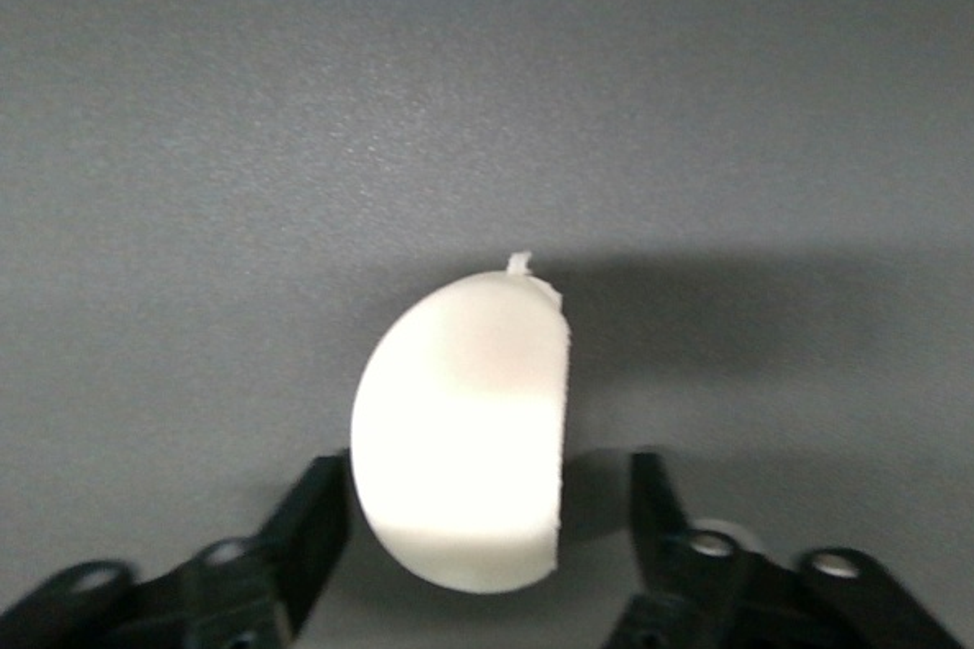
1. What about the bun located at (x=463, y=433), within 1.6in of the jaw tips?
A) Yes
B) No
B
